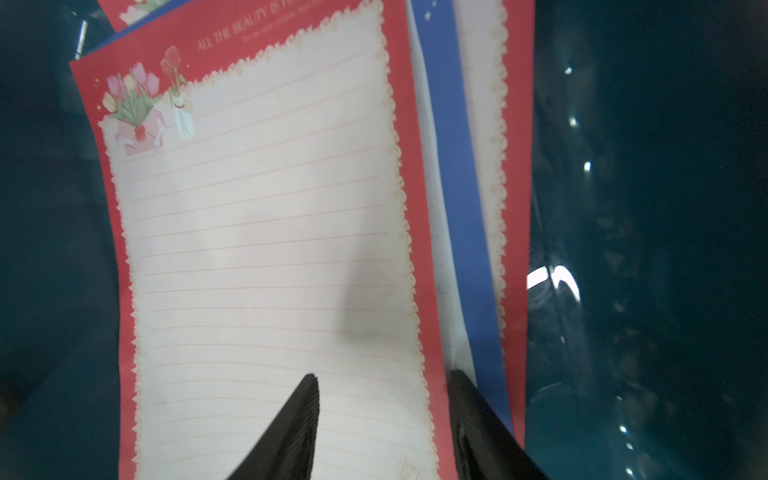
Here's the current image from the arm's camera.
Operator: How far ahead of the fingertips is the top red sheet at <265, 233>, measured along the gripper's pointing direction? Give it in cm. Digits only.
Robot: 3.8
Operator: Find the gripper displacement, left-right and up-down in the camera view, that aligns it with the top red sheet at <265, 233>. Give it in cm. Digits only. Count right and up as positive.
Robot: [-4.9, 3.8]
